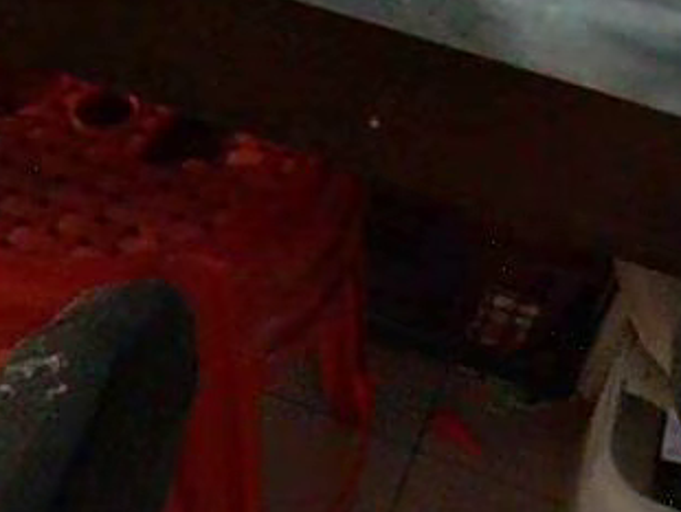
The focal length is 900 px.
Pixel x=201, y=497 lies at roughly 0.56 metres from the camera.
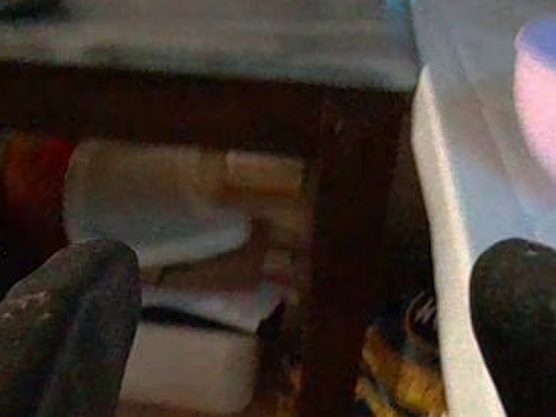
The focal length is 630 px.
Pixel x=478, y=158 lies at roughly 0.31 metres from the camera.
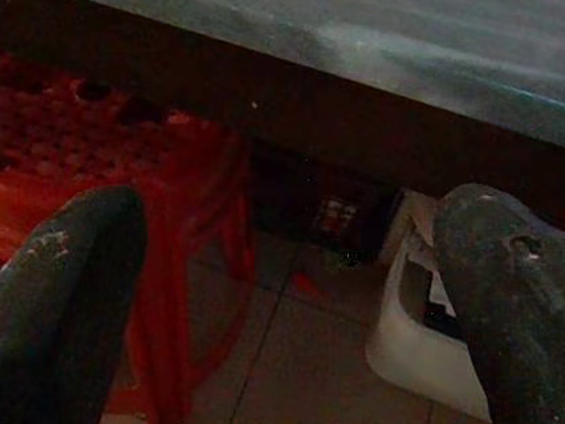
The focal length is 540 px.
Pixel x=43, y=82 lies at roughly 0.50 metres from the camera.
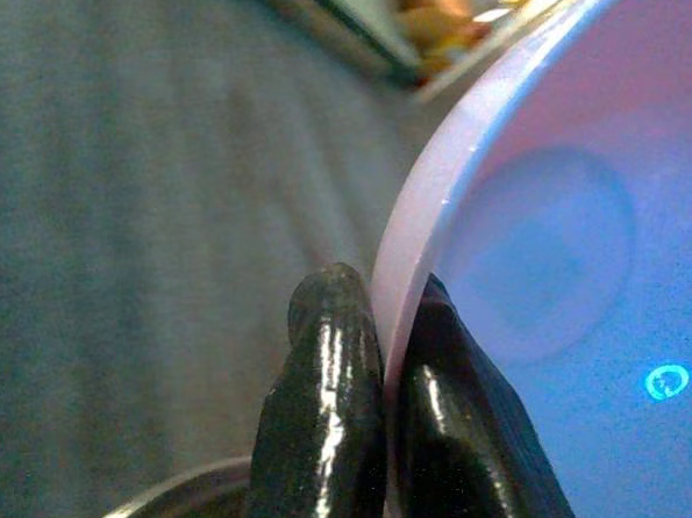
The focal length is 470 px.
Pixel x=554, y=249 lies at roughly 0.13 metres from the camera.
